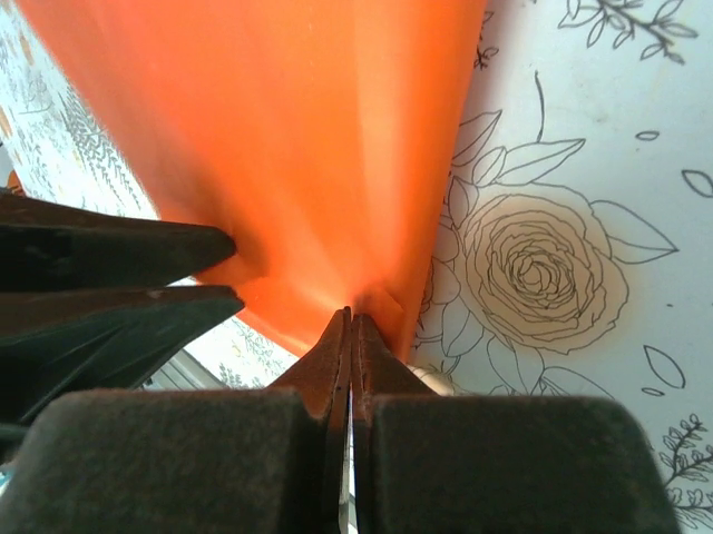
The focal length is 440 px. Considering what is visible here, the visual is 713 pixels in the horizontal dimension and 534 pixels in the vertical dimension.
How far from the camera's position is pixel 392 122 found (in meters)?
0.101

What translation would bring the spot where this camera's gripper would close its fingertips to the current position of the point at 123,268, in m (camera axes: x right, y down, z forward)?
(-0.089, -0.018, 0.018)

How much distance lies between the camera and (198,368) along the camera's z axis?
0.329 metres

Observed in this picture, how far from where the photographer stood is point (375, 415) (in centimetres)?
3.9

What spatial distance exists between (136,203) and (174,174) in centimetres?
9.1

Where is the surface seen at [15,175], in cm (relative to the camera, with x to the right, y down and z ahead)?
(-50.8, -13.3, 64.1)

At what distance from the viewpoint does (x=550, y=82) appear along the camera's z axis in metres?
0.080

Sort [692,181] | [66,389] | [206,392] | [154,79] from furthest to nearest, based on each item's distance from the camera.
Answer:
[154,79], [66,389], [692,181], [206,392]

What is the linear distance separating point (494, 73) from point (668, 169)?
0.036 metres

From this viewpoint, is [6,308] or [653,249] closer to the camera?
[653,249]

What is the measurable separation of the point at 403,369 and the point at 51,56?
318 mm

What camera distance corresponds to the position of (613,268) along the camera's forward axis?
0.085 meters

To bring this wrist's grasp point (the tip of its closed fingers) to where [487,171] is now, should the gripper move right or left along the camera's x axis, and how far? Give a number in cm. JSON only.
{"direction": "right", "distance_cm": 3.0}

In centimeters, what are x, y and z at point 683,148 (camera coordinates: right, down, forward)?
(5.2, -1.9, 7.0)

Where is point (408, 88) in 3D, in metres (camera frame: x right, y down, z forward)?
(0.011, -0.038, 0.094)

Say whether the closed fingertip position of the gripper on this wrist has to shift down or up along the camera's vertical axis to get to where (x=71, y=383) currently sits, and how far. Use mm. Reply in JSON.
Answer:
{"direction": "down", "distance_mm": 21}

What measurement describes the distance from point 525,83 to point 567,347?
58mm

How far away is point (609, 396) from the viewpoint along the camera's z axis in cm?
9.6

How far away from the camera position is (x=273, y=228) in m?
0.159

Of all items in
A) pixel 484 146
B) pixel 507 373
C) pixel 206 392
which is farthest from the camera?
pixel 507 373

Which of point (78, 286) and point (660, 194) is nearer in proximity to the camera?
point (660, 194)

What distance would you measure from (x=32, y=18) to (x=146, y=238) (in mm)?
223

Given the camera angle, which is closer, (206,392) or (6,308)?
(206,392)

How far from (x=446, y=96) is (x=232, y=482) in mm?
84

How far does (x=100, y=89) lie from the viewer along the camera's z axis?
0.234 m

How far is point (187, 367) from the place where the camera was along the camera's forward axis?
0.347m

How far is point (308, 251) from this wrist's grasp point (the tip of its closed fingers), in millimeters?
28
